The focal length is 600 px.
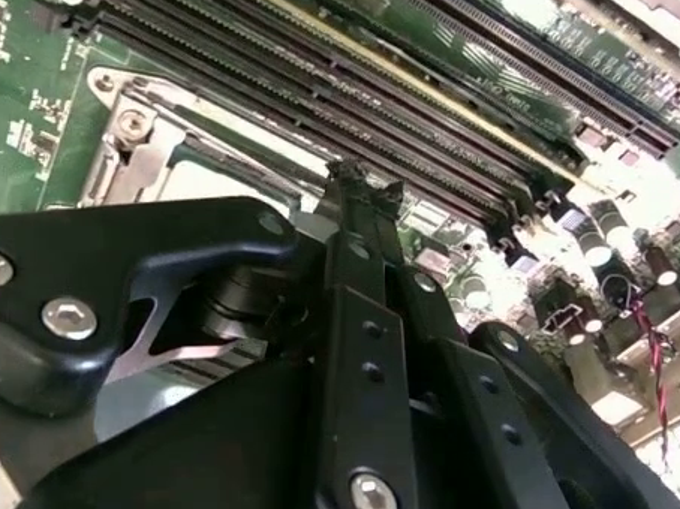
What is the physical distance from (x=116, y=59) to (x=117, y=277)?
0.105m

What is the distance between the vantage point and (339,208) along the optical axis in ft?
0.457

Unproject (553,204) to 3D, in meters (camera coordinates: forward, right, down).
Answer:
(0.176, 0.062, -0.015)

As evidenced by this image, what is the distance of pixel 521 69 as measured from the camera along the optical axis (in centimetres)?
15.4

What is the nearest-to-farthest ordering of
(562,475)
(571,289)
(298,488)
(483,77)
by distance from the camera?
(298,488) < (562,475) < (483,77) < (571,289)

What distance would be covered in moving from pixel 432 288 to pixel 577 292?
0.366 feet

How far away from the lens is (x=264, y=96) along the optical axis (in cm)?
16.4

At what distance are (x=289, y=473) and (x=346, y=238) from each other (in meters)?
0.057

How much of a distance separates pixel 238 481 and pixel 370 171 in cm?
12.8

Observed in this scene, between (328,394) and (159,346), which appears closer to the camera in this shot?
(328,394)

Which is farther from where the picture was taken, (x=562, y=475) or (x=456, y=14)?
(x=456, y=14)

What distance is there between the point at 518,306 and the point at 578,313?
0.020 m

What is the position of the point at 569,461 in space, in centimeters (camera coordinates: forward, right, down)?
(9.8, 3.7, 3.4)

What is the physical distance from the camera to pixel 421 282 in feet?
0.408

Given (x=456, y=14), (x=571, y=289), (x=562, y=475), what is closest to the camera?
(x=562, y=475)

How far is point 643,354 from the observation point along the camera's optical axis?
8.41 inches

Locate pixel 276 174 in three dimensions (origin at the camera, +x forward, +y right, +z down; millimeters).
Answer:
(181, -20, -25)

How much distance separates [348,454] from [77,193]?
0.159 metres

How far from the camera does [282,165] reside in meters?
0.181

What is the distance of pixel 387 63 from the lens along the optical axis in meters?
0.129

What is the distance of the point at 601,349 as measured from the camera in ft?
0.730

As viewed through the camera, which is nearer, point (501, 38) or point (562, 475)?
point (562, 475)

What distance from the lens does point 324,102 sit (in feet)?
0.541
